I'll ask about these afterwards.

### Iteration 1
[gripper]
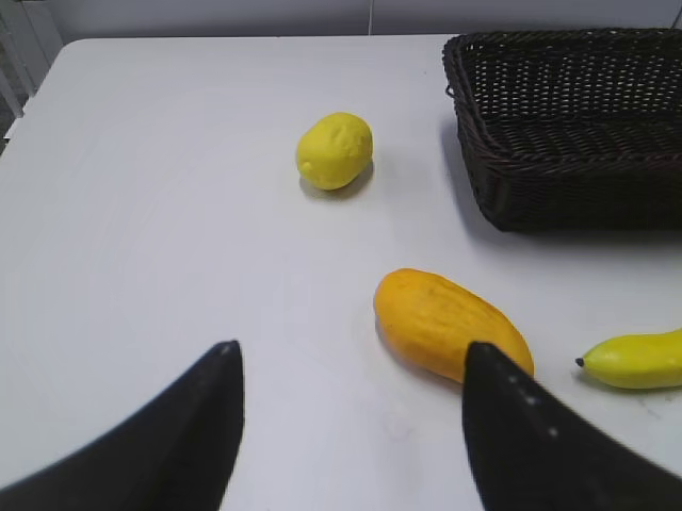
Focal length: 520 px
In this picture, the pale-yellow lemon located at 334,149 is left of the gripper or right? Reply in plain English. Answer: Left, as far as I can tell.

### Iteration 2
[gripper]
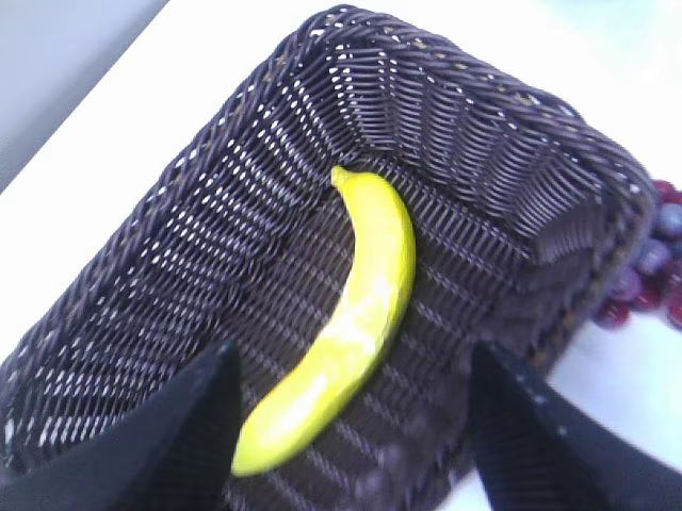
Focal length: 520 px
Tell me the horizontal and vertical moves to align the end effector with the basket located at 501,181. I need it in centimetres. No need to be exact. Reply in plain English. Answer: Go 8 cm to the right and 0 cm up.
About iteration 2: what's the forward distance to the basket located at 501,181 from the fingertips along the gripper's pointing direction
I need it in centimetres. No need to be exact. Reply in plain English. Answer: Approximately 17 cm.
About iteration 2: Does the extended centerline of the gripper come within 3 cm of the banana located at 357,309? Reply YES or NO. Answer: NO
